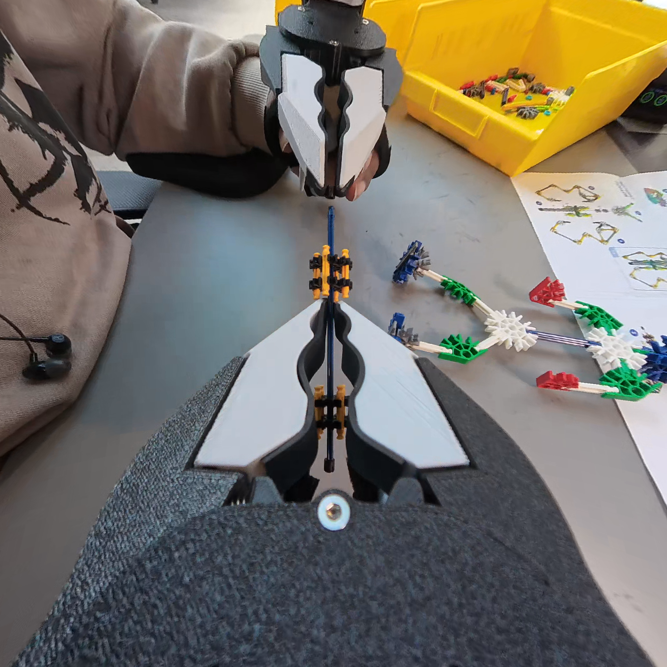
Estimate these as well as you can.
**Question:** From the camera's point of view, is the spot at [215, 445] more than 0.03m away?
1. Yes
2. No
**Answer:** 1. Yes

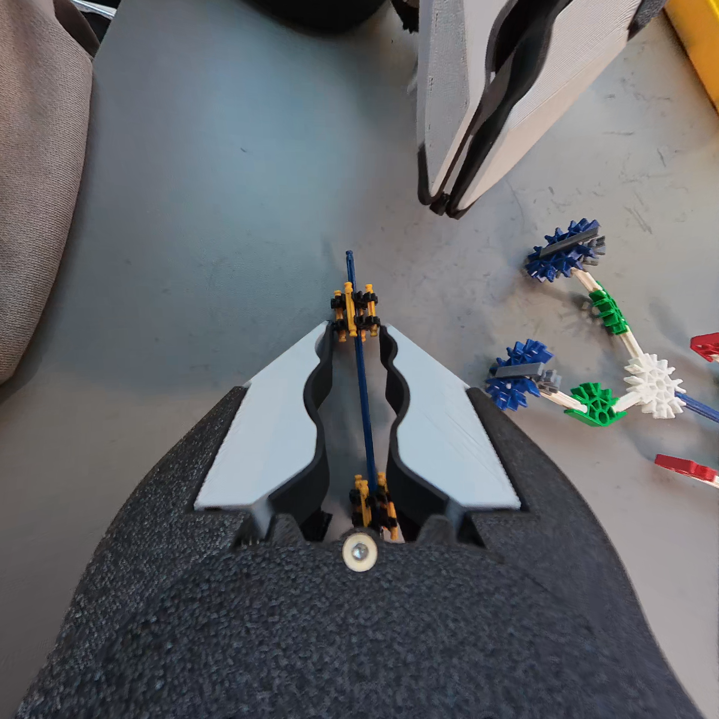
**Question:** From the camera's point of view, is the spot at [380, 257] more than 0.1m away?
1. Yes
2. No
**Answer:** 1. Yes

